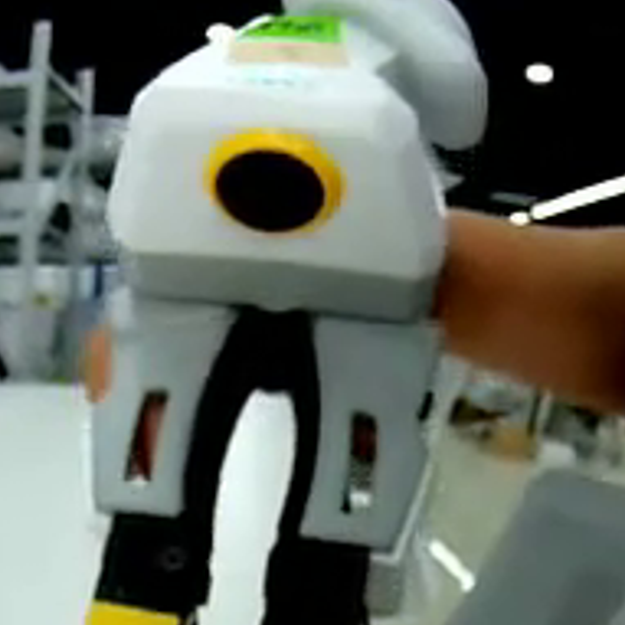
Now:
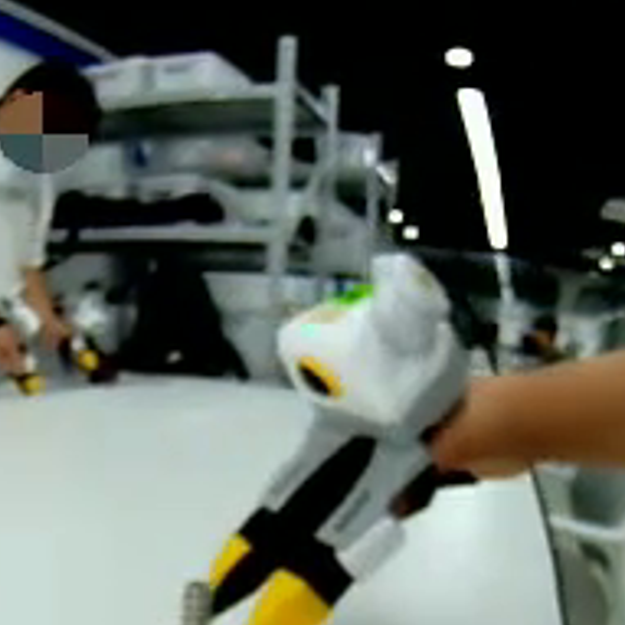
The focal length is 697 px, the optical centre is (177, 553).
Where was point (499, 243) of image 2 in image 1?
hidden
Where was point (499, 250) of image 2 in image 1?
hidden
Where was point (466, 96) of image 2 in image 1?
hidden
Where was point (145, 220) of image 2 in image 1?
out of view
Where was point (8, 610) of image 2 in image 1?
out of view
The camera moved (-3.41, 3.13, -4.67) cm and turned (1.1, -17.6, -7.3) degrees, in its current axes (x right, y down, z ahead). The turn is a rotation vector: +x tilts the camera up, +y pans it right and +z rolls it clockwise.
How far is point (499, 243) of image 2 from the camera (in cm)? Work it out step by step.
In image 1: hidden, so can't triangulate
Depth ≈ 452.0 cm
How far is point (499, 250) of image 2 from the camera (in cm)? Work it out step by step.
In image 1: hidden, so can't triangulate
Depth ≈ 454.2 cm
